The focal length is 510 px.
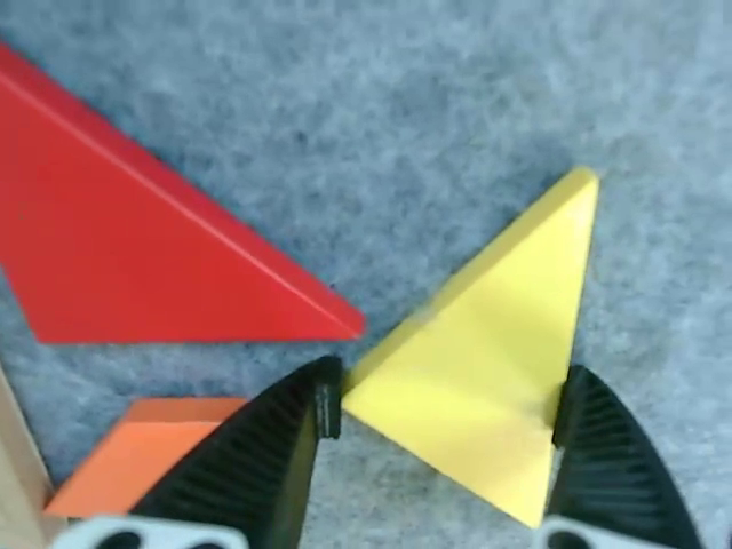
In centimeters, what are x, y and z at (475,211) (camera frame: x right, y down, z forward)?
(1.9, -1.2, 9.9)

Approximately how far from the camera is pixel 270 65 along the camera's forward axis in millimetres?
88

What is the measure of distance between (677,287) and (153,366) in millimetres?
116

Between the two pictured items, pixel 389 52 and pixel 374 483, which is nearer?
pixel 389 52

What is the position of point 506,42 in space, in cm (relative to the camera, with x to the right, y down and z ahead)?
(2.1, -3.8, 8.6)

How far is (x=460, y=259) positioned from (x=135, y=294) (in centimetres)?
6.4

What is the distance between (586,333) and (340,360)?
5.4 cm

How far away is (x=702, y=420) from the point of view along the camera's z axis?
121 mm

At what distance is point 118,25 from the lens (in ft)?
0.282

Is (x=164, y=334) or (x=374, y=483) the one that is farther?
(x=374, y=483)

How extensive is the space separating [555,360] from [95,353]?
10.3cm

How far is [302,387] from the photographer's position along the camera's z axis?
10.5 cm

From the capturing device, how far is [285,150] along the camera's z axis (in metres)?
0.095

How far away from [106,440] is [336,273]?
0.222ft

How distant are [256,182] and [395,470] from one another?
0.083 metres

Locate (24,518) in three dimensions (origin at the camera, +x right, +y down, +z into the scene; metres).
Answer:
(-0.095, 0.065, 0.137)

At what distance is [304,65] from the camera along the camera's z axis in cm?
8.8

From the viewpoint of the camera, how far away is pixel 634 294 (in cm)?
10.7

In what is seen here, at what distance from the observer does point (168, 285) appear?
99 mm

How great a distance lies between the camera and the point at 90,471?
12.5 cm

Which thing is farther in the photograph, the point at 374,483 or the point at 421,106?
the point at 374,483
